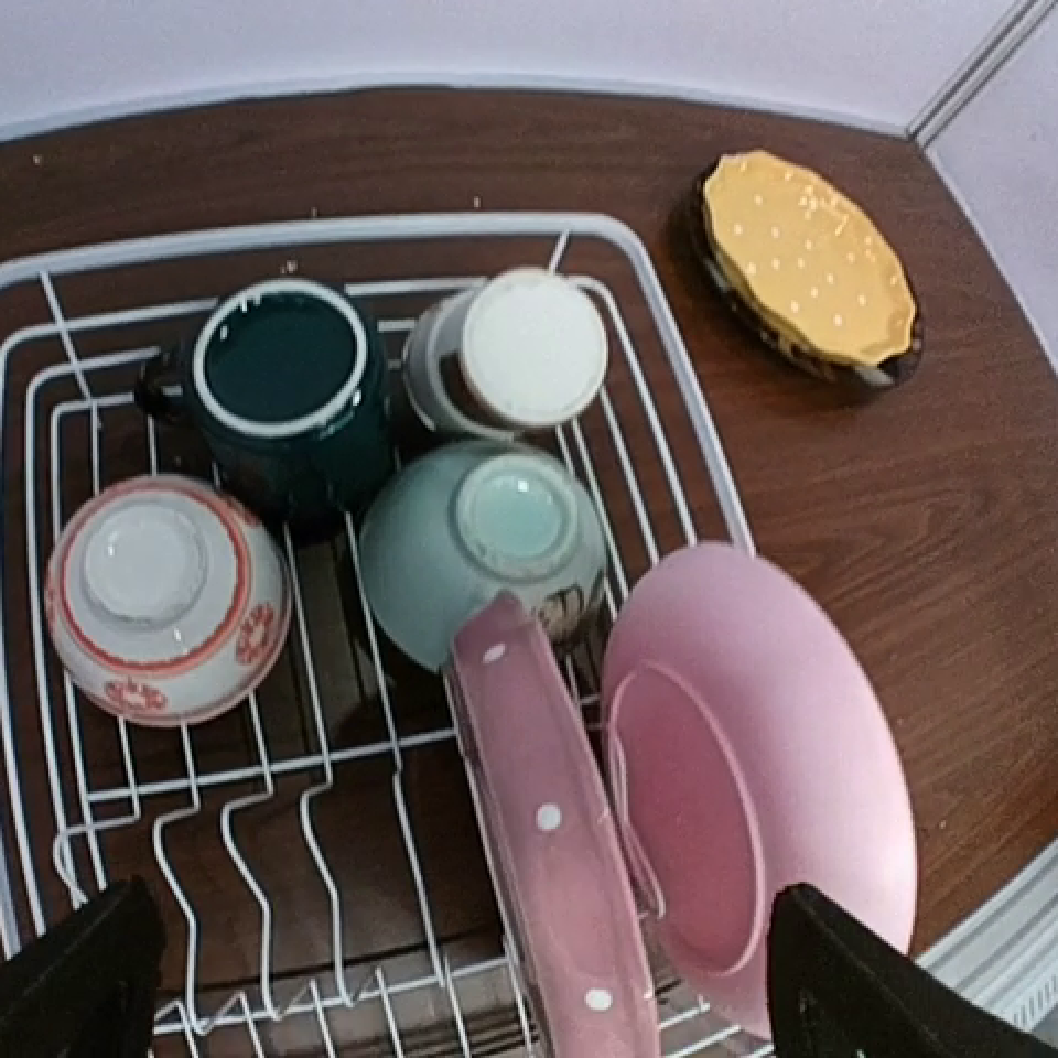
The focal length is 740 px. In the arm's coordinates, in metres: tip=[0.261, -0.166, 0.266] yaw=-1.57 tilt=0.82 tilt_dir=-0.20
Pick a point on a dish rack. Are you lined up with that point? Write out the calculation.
Dish rack: pixel (296, 827)
Where the gripper would land if lowered vertically: (348, 856)
Error right in the image ≈ -0.025 m
Error up in the image ≈ 0.013 m
Image right, in the arm's axes = (cos(yaw), sin(yaw)) = (cos(-1.57), sin(-1.57)) = (0.001, -1.000)
Image up, in the arm's axes = (-sin(yaw), cos(yaw)) = (1.000, 0.001)
Move = error right * image right + error up * image up = -0.025 * (0.001, -1.000) + 0.013 * (1.000, 0.001) = (0.013, 0.025) m
Goal = tip + move = (0.261, -0.166) + (0.013, 0.025) = (0.274, -0.141) m
Length of the move = sqrt(0.013^2 + 0.025^2) = 0.028 m
Lined up (within 0.02 m)? 0.028 >= 0.02, so no
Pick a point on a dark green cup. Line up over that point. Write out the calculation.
Dark green cup: pixel (283, 375)
Where the gripper would land if lowered vertically: (348, 856)
Error right in the image ≈ -0.042 m
Error up in the image ≈ 0.176 m
Image right, in the arm's axes = (cos(yaw), sin(yaw)) = (cos(-1.57), sin(-1.57)) = (0.001, -1.000)
Image up, in the arm's axes = (-sin(yaw), cos(yaw)) = (1.000, 0.001)
Move = error right * image right + error up * image up = -0.042 * (0.001, -1.000) + 0.176 * (1.000, 0.001) = (0.176, 0.042) m
Goal = tip + move = (0.261, -0.166) + (0.176, 0.042) = (0.437, -0.124) m
Length of the move = sqrt(0.176^2 + 0.042^2) = 0.181 m
Already lined up (within 0.02 m)? 0.181 >= 0.02, so no
